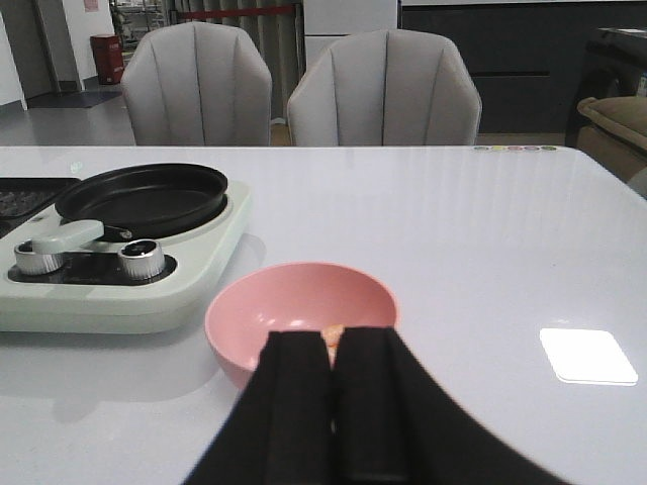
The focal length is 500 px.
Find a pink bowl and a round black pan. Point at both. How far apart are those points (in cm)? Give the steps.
Pink bowl: pixel (293, 295), depth ≈ 39.2 cm
Round black pan: pixel (160, 199), depth ≈ 53.9 cm
Offset in the image plane ≈ 17.4 cm
Depth offset = 53.9 - 39.2 = 14.7 cm
Straight-line distance = √(offset in the image plane² + depth offset²) = √(17.4² + 14.7²) = 22.8 cm
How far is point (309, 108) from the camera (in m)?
1.27
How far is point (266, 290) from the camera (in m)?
0.39
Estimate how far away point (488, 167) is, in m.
0.78
